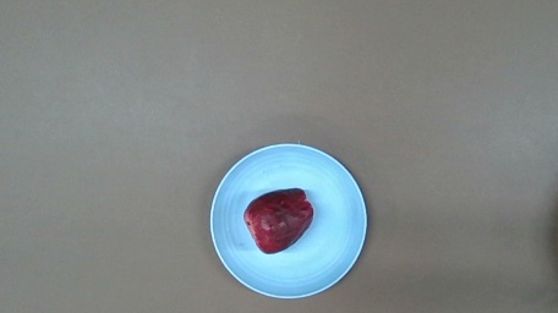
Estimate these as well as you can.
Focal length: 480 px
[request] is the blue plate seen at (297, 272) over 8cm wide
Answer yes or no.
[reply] Yes.
